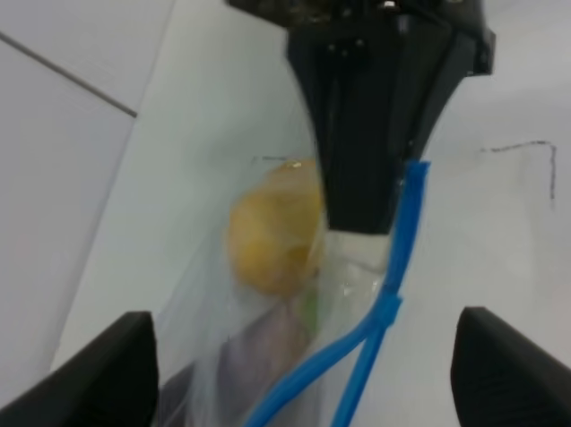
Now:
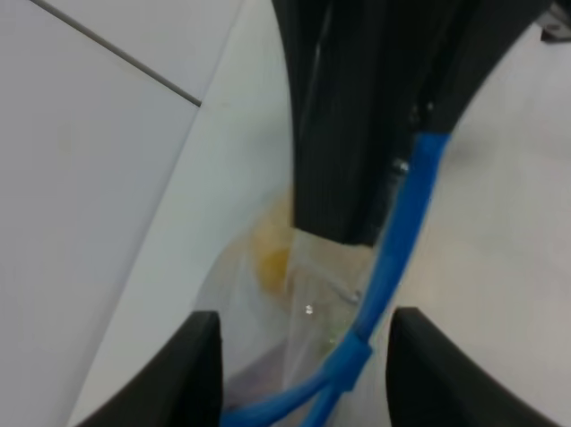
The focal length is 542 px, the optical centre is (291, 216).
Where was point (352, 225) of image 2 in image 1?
[369, 221]
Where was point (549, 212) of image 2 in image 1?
[464, 197]
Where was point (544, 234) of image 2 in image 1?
[461, 214]
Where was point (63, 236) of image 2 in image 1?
[15, 239]
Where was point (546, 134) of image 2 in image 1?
[458, 136]
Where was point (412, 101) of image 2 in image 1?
[401, 142]
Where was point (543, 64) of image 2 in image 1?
hidden
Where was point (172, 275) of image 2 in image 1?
[129, 269]
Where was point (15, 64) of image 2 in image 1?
out of view
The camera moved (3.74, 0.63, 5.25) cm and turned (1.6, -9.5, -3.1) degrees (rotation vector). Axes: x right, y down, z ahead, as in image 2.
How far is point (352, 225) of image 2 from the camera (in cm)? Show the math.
Same point in image 1: (369, 221)
Lens distortion: small
Without the rotation = (369, 221) rotated by (-1.6, 9.5, 3.1) degrees = (463, 244)
Parallax in x = 463 - 352 = 111 px
Pixels from centre = 463 - 291 = 172 px
Depth = (focal length · move right - pixels from centre · move ahead) / parallax = (542 · 3.74 - 172 · 5.25) / 111 = (2027.08 - 903) / 111 = 1124.08 / 111 = 10.1 cm
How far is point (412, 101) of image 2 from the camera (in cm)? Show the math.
Same point in image 1: (401, 142)
Lens distortion: small
Without the rotation = (401, 142) rotated by (-1.6, 9.5, 3.1) degrees = (502, 163)
Parallax in x = 502 - 412 = 90 px
Pixels from centre = 502 - 291 = 211 px
Depth = (focal length · move right - pixels from centre · move ahead) / parallax = (542 · 3.74 - 211 · 5.25) / 90 = (2027.08 - 1107.75) / 90 = 919.33 / 90 = 10.2 cm
